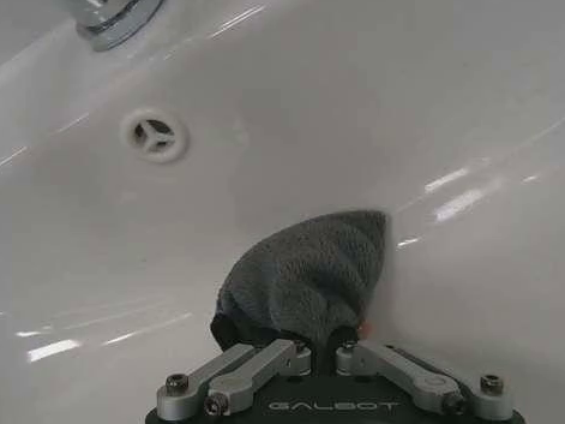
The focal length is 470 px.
(1) For this image, determine the depth of the towel at pixel [307, 279].
Solution: 18.0 cm.
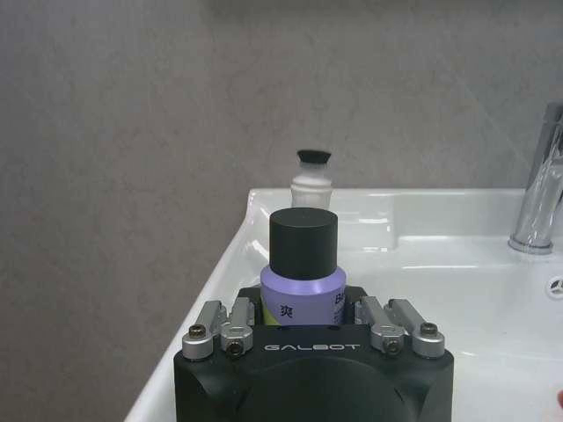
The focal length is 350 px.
(2) For this image, determine the depth of pixel [464, 177].
Solution: 51.8 cm.
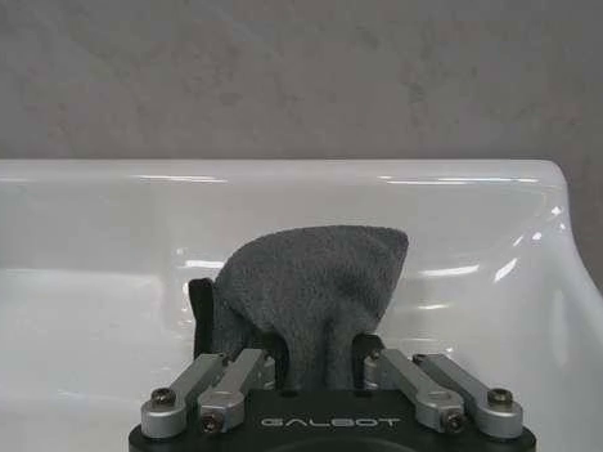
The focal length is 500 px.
(3) For this image, determine the depth of pixel [315, 49].
Solution: 26.6 cm.
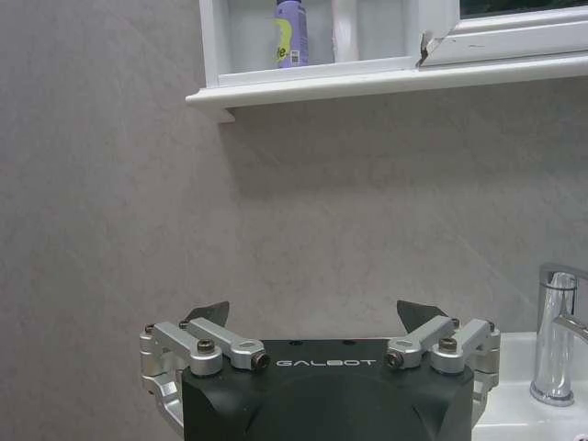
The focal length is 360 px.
(4) For this image, determine the depth of pixel [542, 367].
Solution: 49.9 cm.
